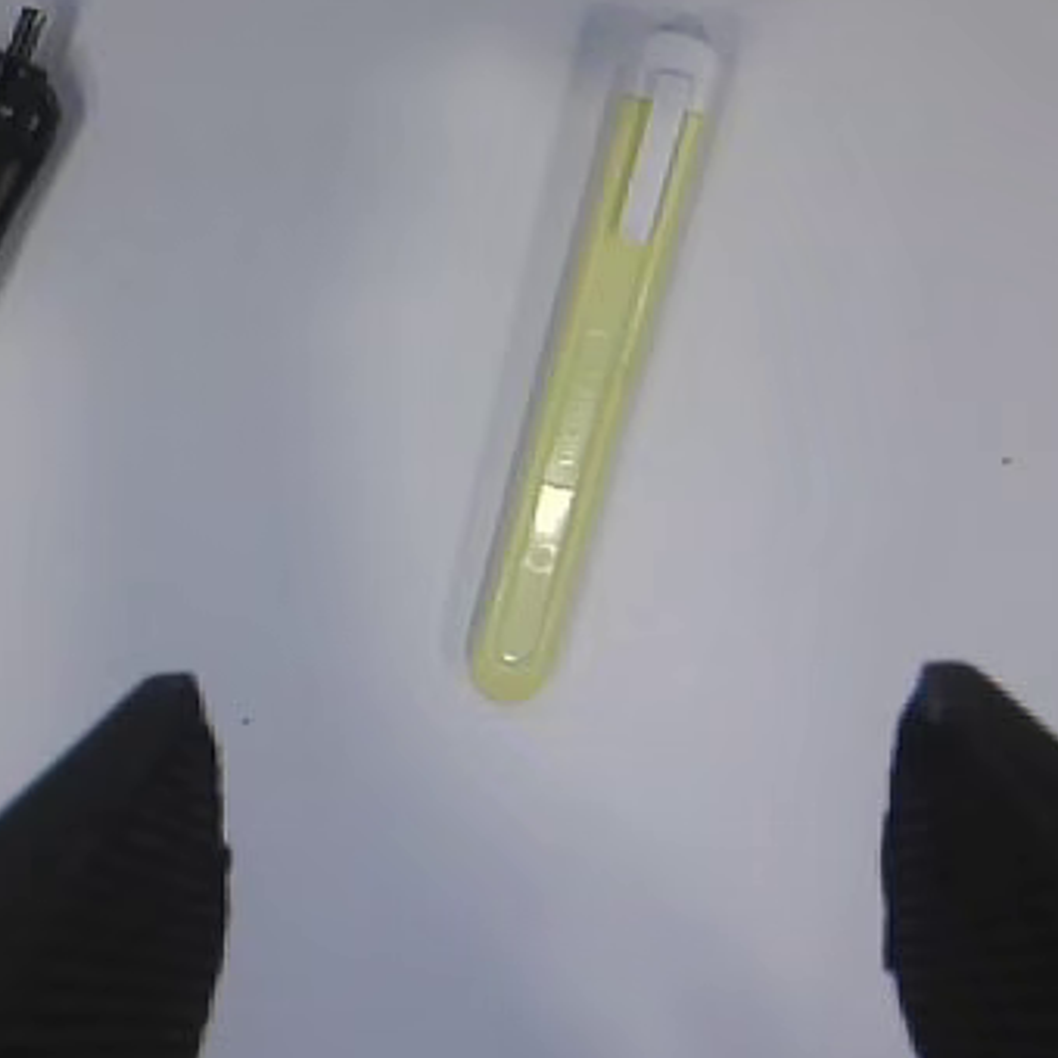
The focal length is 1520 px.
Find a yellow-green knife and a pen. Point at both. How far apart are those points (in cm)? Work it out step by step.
Yellow-green knife: at (655, 141), depth ≈ 26.5 cm
Pen: at (10, 116), depth ≈ 26.4 cm
Gap in the image plane ≈ 11.1 cm
Depth gap = 26.5 - 26.4 = 0.1 cm
Straight-line distance = sqrt(gap in the image plane^2 + depth gap^2) = sqrt(11.1^2 + 0.1^2) = 11.1 cm
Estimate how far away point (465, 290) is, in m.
0.281
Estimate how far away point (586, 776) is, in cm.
30.0
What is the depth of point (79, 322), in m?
0.280
